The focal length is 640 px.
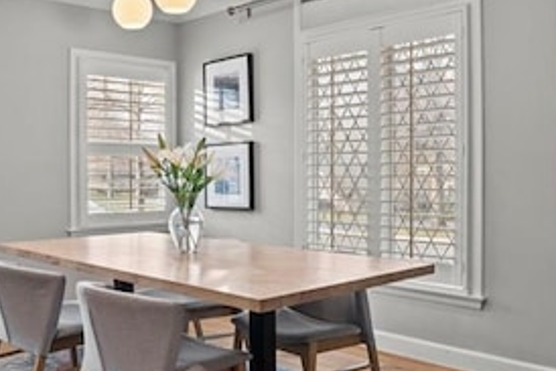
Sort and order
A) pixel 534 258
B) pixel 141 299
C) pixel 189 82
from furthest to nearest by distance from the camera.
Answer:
pixel 189 82 > pixel 534 258 > pixel 141 299

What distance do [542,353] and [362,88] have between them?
1854 mm

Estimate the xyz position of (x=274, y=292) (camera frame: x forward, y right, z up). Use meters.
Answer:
(2.08, -0.02, -0.34)

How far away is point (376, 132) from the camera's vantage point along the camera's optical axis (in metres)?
4.20

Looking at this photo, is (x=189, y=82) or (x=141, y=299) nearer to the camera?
(x=141, y=299)

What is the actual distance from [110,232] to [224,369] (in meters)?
3.04

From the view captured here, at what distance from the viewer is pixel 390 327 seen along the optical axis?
4.21 m

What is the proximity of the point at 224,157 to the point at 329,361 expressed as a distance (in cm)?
190

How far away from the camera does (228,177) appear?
204 inches

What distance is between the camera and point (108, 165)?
514 centimetres

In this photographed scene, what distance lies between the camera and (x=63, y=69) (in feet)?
15.8

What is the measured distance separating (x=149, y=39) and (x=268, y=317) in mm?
3460

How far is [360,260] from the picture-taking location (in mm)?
2891

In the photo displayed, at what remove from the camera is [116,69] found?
516 cm

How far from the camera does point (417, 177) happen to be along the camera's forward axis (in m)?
4.01

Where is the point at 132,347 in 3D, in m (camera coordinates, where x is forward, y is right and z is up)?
(2.12, -0.50, -0.55)

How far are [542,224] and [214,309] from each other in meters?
1.75

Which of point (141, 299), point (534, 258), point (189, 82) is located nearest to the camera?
point (141, 299)

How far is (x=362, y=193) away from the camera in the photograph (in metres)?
4.29

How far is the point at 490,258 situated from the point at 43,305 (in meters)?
2.42

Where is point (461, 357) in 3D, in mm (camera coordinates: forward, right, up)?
(3859, 1018, -984)

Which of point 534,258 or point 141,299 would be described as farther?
point 534,258
